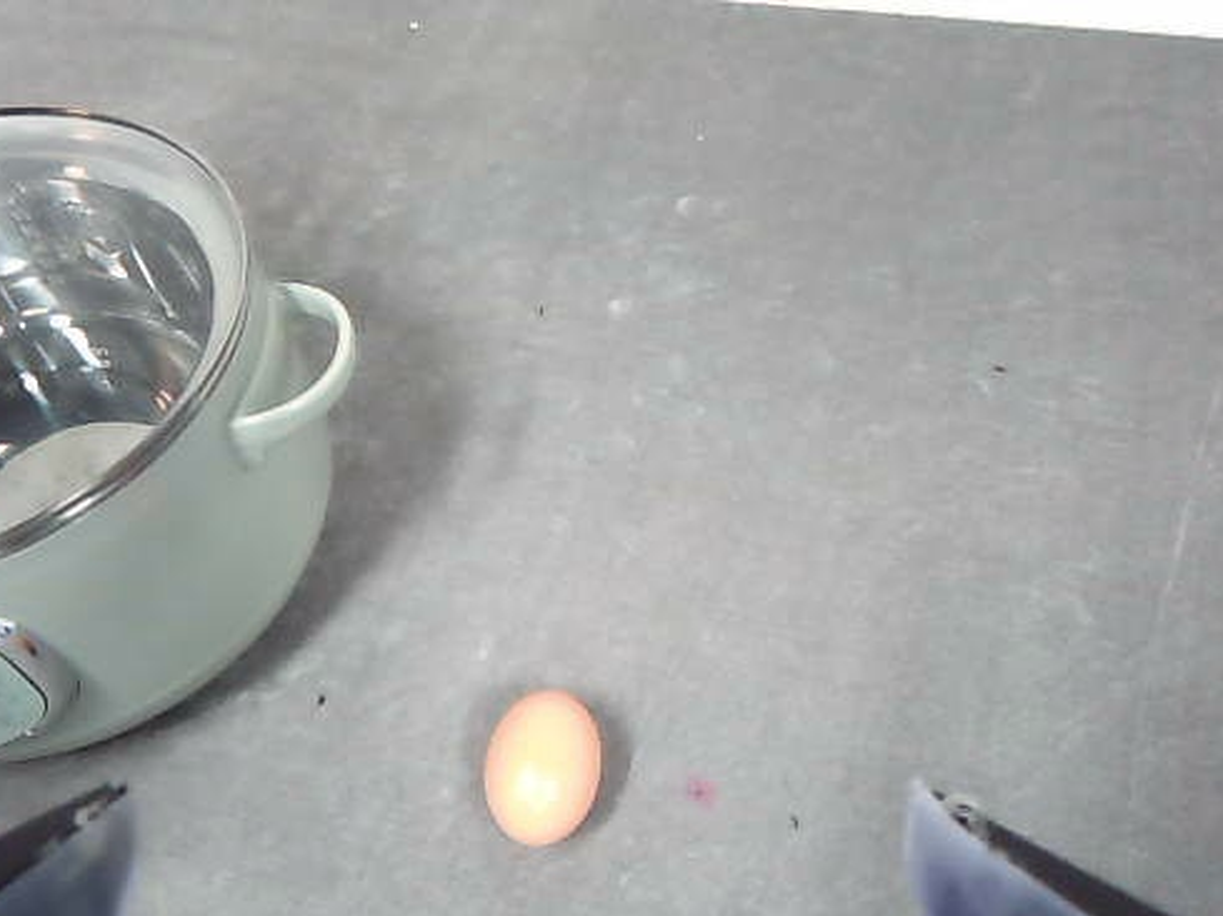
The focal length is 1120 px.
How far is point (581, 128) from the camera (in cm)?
65.0
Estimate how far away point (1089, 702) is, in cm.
43.6
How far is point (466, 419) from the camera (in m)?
0.540
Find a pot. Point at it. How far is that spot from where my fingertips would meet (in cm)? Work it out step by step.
Where the fingertips would meet: at (546, 814), depth ≈ 13.4 cm
Pot: at (156, 576), depth ≈ 39.0 cm
Forward = object depth − fingertip depth = 39.0 − 13.4 = 25.6 cm
Right of the fingertips ≈ -13.5 cm
Down from the fingertips ≈ -3.3 cm
Straight-line distance = √(forward² + right² + down²) = √(25.6² + (-13.5)² + (-3.3)²) = 29.1 cm
